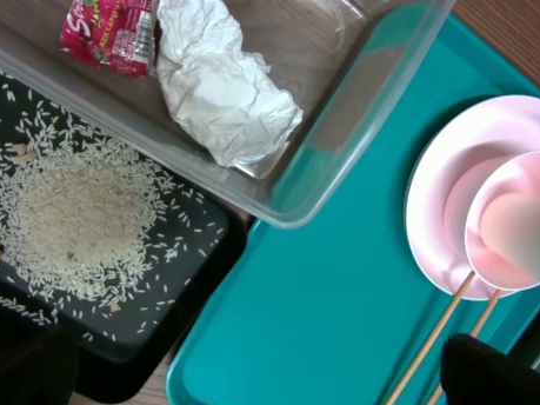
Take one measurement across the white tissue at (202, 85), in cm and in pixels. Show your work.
Actual size ≈ 6.5 cm
Endpoints: (170, 110), (248, 53)
Size in the image = sqrt((248 - 170)^2 + (110 - 53)^2) = 97 px
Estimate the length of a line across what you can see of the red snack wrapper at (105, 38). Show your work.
Actual size ≈ 5.9 cm
Endpoints: (61, 38), (152, 38)
Size in the image = 152 - 61 = 91 px
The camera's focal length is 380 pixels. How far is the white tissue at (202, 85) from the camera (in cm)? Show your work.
Distance from the camera = focal length * actual size / size in the image = 380 * 6.5 / 97 = 25.5 cm
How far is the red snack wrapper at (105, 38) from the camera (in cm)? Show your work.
Distance from the camera = focal length * actual size / size in the image = 380 * 5.9 / 91 = 24.6 cm
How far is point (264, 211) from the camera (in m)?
0.225
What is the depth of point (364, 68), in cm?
27.5
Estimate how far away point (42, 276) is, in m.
0.304
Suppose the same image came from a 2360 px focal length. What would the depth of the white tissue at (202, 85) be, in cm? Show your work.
Distance from the camera = focal length * actual size / size in the image = 2360 * 6.5 / 97 = 158.1 cm
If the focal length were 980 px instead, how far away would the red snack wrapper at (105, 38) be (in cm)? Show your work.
Distance from the camera = focal length * actual size / size in the image = 980 * 5.9 / 91 = 63.5 cm
